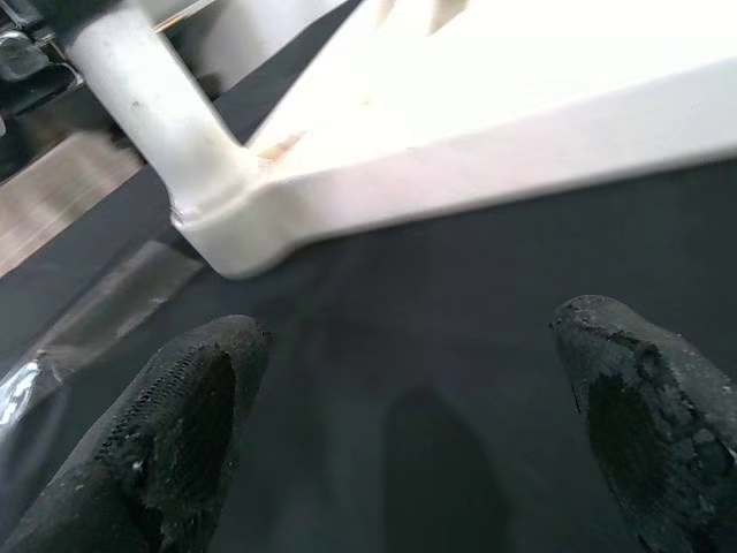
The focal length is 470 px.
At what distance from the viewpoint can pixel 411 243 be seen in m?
0.198

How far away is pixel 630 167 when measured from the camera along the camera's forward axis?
175 mm

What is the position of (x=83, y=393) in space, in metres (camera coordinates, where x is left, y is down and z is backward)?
(0.134, 0.057, -0.219)

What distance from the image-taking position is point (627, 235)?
15.4cm

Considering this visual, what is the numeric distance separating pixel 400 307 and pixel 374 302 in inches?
0.46

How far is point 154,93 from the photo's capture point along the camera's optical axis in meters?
0.202

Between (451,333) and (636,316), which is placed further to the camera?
(451,333)

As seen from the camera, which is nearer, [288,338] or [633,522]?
[633,522]

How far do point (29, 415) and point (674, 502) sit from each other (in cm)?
25.6

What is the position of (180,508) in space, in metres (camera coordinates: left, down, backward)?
(0.027, 0.033, -0.065)

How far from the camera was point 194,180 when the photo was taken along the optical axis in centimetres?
21.9

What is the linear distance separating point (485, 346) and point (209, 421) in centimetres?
9.7

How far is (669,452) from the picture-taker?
0.065 meters

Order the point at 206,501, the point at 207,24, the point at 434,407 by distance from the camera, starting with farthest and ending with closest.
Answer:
the point at 207,24, the point at 434,407, the point at 206,501

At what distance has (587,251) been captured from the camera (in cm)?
15.6

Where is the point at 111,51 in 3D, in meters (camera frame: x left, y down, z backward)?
(0.106, -0.090, -0.190)

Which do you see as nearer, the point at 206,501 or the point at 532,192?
the point at 206,501

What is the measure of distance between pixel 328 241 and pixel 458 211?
0.218ft

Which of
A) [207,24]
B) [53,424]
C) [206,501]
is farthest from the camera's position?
[207,24]

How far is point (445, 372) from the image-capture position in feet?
0.481

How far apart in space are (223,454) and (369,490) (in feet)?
0.210

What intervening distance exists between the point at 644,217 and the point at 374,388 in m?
0.107

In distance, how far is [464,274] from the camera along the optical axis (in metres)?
0.172
